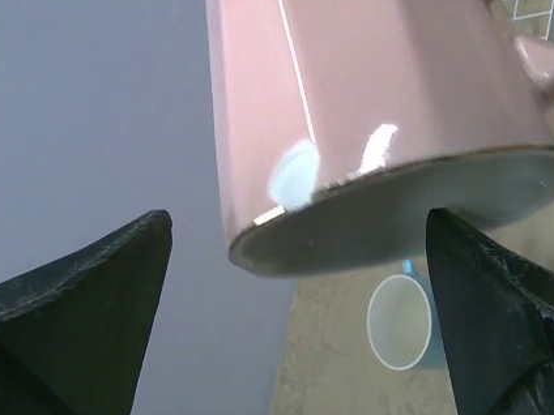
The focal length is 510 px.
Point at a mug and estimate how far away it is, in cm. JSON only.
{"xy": [401, 317], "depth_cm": 49.5}
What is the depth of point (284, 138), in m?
0.099
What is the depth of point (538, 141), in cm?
9.3
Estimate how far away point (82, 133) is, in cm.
62.4
